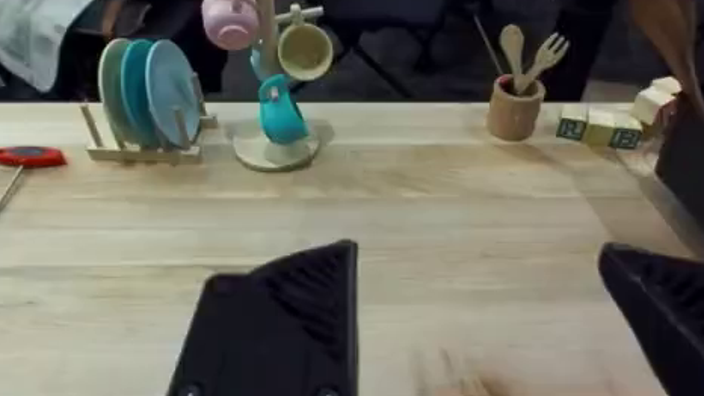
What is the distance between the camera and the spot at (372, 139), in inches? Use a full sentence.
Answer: From where the picture was taken, the spot at (372, 139) is about 26.2 in away.
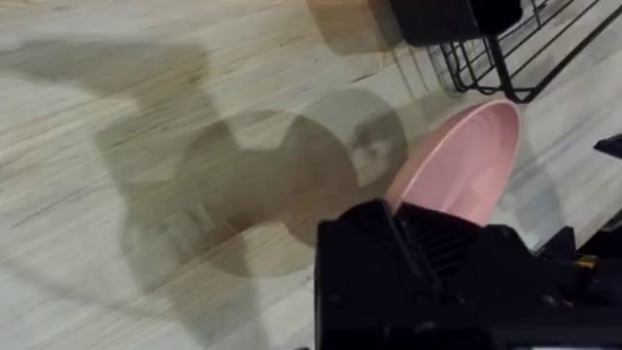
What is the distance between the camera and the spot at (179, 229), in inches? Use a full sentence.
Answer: From where the picture was taken, the spot at (179, 229) is about 12.5 in away.
